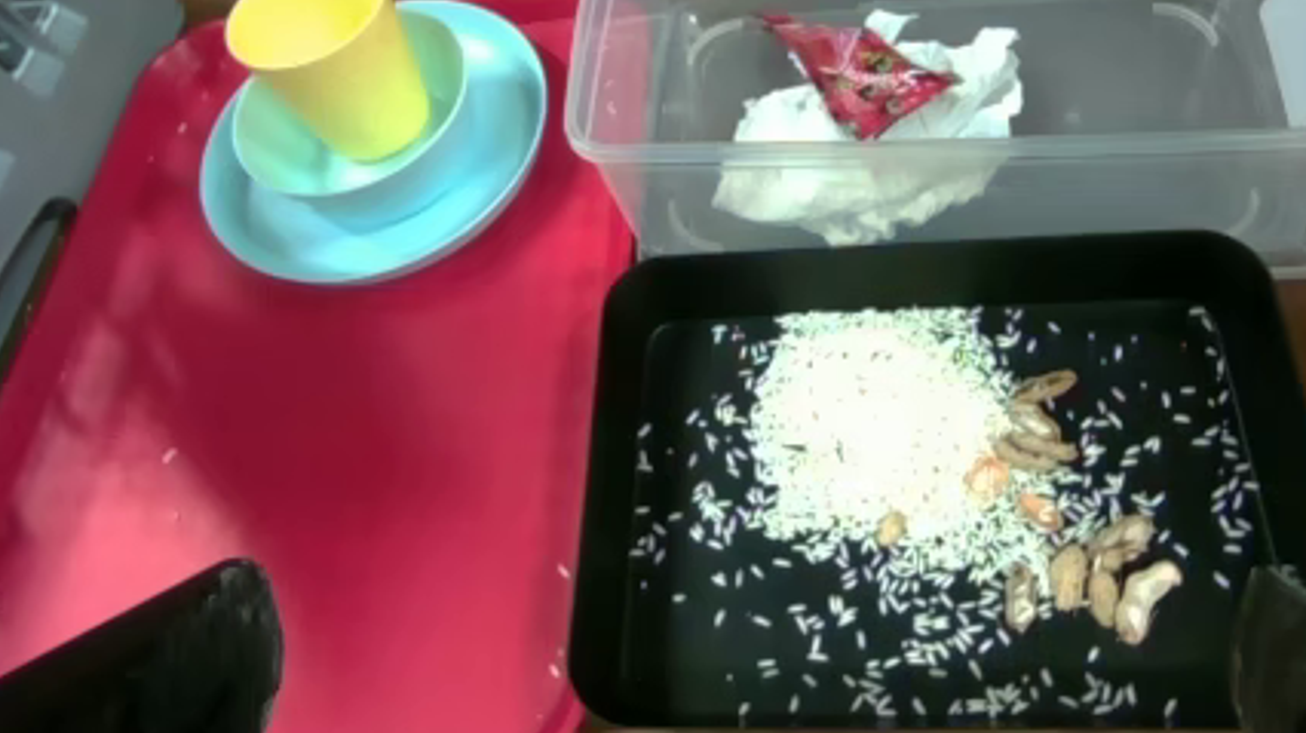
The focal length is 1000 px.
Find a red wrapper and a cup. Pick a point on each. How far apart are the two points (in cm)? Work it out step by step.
Red wrapper: at (875, 84), depth ≈ 44.7 cm
Cup: at (317, 38), depth ≈ 46.5 cm
Difference across the image ≈ 26.1 cm
Depth difference = 46.5 - 44.7 = 1.8 cm
Distance = √(difference across the image² + depth difference²) = √(26.1² + 1.8²) = 26.2 cm
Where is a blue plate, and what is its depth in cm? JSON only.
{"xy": [268, 228], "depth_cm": 50.1}
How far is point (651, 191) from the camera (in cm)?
41.7
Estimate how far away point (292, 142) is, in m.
0.50
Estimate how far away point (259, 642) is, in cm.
9.2
